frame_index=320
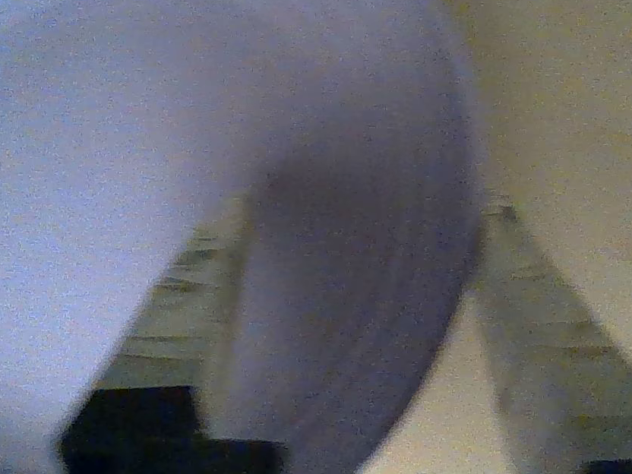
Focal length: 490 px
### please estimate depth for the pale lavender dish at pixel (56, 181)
approx. 16.0 centimetres

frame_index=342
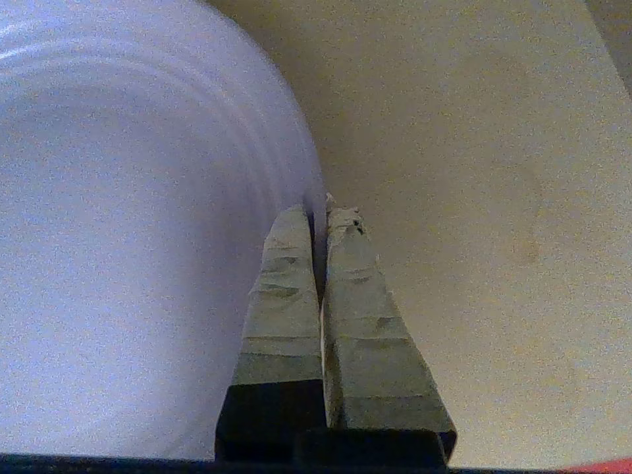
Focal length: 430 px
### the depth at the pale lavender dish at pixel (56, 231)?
approx. 14.7 centimetres

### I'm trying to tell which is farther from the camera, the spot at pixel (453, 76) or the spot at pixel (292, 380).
the spot at pixel (453, 76)

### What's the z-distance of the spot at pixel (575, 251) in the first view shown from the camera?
approx. 13.2 centimetres

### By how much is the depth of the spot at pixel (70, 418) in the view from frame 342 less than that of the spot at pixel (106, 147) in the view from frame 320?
2.9 centimetres

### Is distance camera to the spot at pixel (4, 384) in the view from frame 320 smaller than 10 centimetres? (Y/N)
N

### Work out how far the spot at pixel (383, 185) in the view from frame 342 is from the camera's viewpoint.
approx. 15.4 centimetres

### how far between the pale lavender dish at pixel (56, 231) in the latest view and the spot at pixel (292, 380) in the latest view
approx. 11.9 centimetres

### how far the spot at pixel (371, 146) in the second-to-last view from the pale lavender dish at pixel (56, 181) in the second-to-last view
approx. 10.4 centimetres

